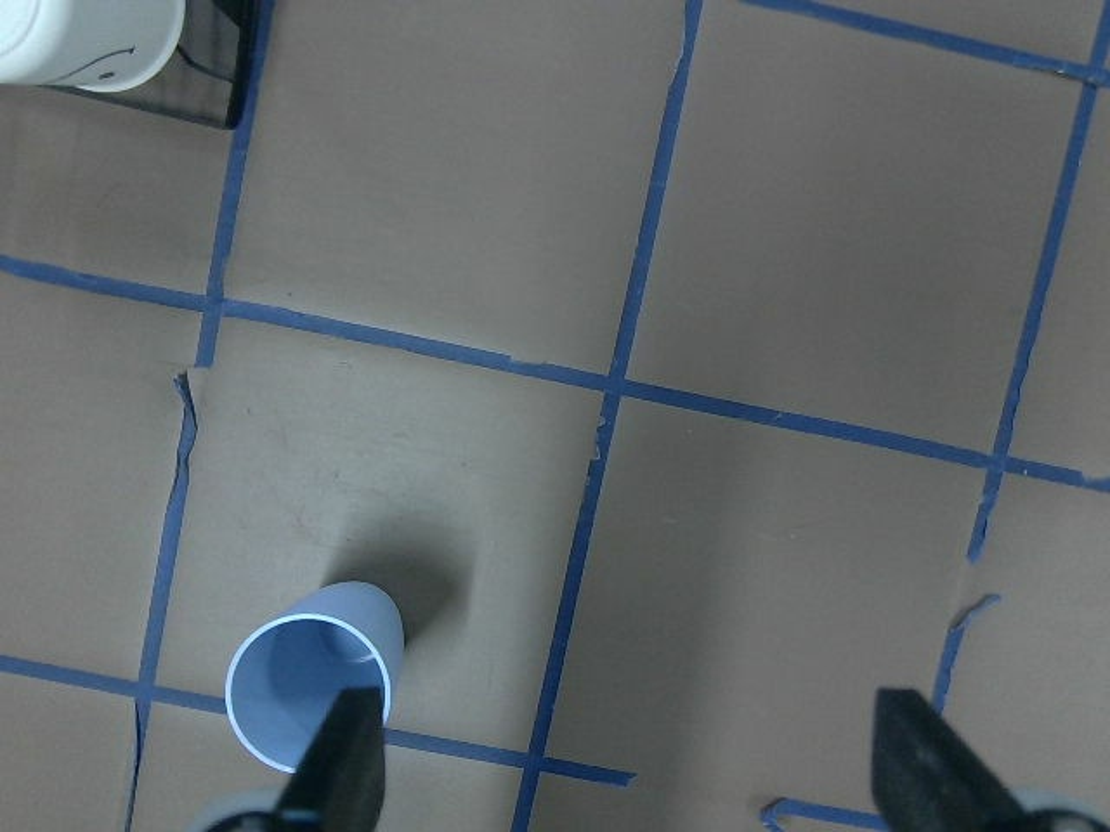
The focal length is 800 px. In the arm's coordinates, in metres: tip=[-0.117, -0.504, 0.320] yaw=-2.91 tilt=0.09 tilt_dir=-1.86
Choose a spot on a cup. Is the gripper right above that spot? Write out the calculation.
Cup: at (274, 694)
Where the gripper would land: (561, 497)
Offset right in the picture ≈ -0.154 m
Offset up in the picture ≈ -0.090 m
Picture right, in the arm's axes = (cos(yaw), sin(yaw)) = (cos(-2.91), sin(-2.91)) = (-0.973, -0.230)
Picture up, in the arm's axes = (-sin(yaw), cos(yaw)) = (0.230, -0.973)
Move = offset right · picture right + offset up · picture up = -0.154 · (-0.973, -0.230) + (-0.090) · (0.230, -0.973) = (0.129, 0.123) m
Target = tip + move = (-0.117, -0.504) + (0.129, 0.123) = (0.012, -0.381) m
Distance to move = √(0.129² + 0.123²) = 0.178 m
Lined up (within 0.02 m)? 0.178 ≥ 0.02, so no
